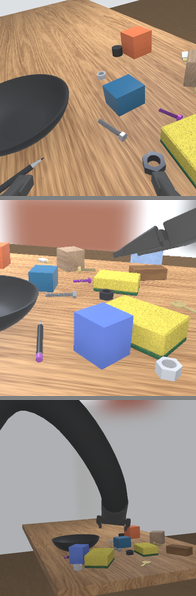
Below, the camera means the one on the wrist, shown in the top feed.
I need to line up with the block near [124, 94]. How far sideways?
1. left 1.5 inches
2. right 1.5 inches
2.

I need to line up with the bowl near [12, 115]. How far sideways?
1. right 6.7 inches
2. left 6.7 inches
2.

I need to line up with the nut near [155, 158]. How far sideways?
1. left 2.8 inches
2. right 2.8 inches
2.

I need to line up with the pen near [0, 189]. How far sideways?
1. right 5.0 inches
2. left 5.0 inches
2.

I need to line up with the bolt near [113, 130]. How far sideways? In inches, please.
right 0.8 inches

